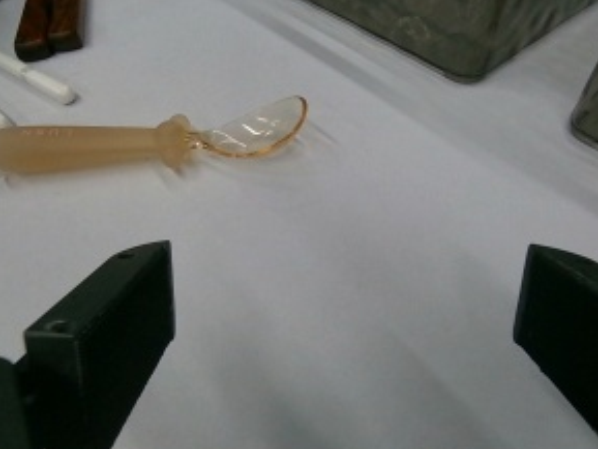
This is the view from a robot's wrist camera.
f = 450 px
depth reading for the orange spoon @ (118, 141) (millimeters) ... 179
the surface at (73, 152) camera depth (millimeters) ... 177
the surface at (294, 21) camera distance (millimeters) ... 243
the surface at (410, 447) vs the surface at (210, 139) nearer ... surface at (410, 447)
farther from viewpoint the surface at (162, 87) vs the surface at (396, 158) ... surface at (162, 87)
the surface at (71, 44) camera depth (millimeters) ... 239
